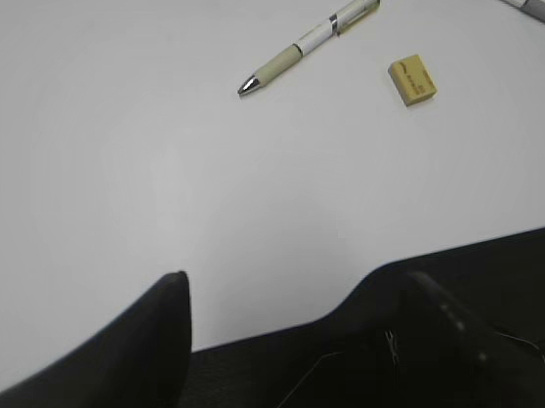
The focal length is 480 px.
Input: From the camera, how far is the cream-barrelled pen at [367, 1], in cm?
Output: Around 36.0 centimetres
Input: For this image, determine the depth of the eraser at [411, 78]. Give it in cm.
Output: Around 34.2 centimetres
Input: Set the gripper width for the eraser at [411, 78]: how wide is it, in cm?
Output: Around 2.3 centimetres
